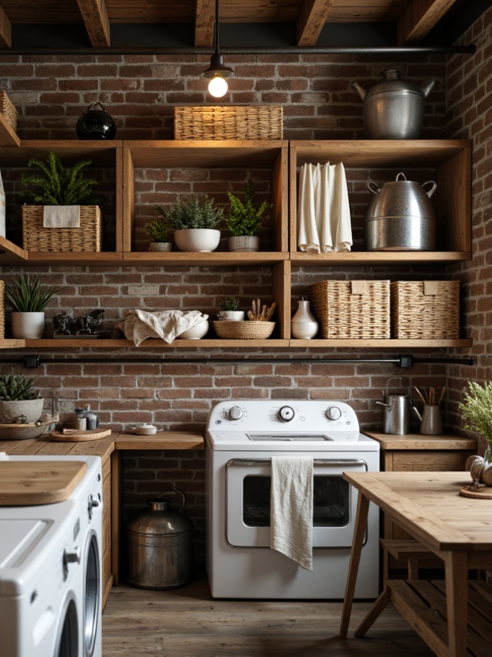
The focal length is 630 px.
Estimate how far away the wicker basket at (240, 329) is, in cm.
335.2
